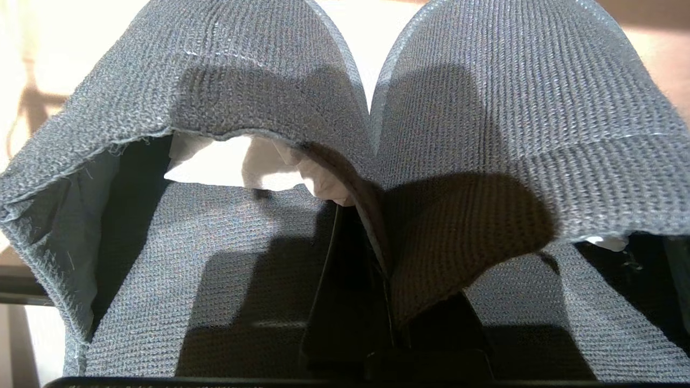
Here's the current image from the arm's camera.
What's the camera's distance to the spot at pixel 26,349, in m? 0.289 metres
